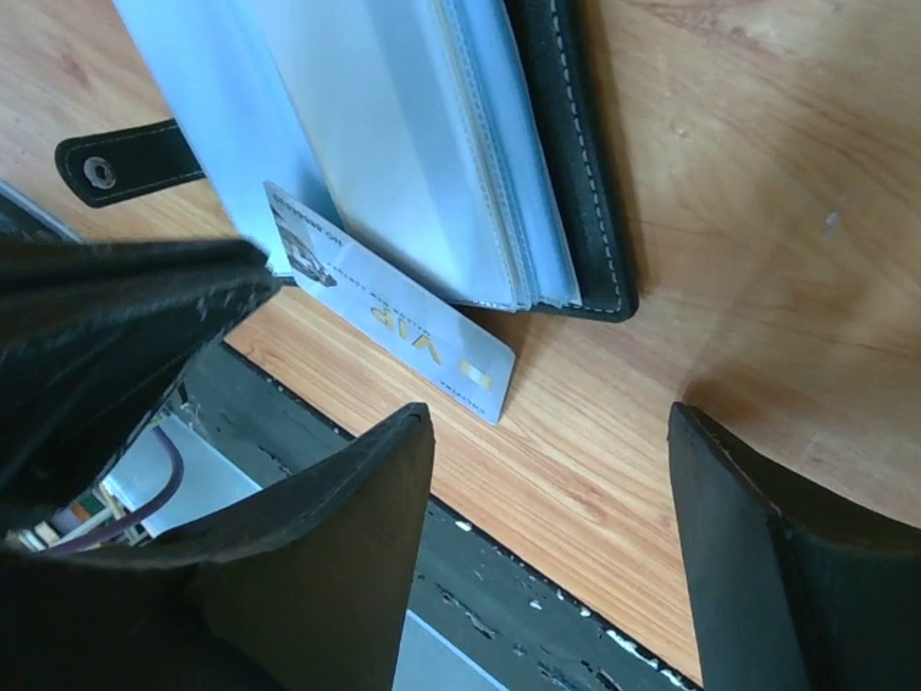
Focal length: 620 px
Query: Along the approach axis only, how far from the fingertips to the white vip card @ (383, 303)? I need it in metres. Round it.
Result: 0.04 m
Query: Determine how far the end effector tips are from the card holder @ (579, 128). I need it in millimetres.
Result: 68 mm
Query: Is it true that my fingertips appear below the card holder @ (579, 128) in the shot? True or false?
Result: True
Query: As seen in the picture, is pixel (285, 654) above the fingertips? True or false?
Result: False
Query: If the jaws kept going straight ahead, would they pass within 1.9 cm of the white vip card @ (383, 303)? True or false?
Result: False
